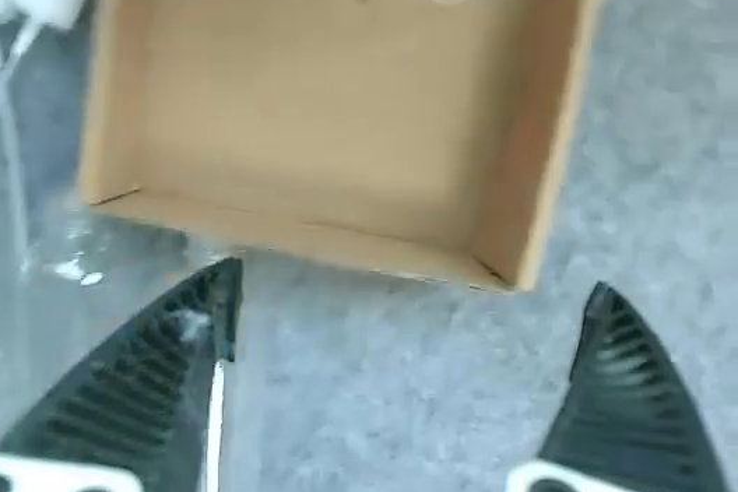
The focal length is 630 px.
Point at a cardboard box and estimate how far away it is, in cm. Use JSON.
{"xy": [280, 108], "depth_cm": 24.3}
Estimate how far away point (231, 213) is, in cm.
23.8
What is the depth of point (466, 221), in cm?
24.6
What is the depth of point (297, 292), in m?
0.252
